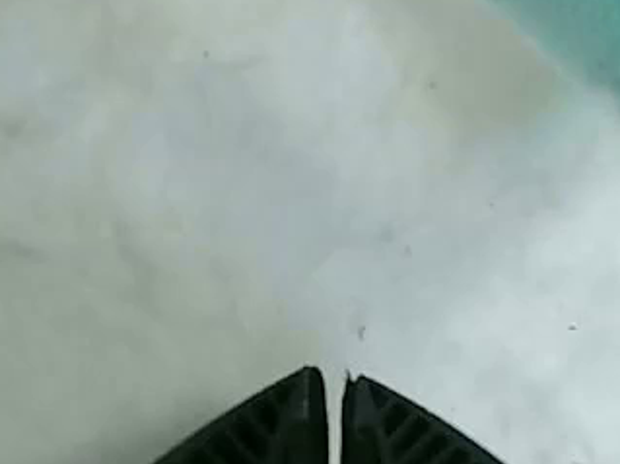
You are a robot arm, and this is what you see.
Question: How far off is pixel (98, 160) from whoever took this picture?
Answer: 16.1 cm

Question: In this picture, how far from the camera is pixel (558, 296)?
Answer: 16.5 cm

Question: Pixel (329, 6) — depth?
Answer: 17.0 cm

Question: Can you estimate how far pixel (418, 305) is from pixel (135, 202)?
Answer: 5.4 cm

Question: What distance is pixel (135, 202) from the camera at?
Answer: 16.0 cm

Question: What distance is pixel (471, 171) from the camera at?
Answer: 16.7 cm

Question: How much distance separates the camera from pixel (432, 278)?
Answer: 16.2 cm

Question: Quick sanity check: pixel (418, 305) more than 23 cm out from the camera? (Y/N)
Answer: N

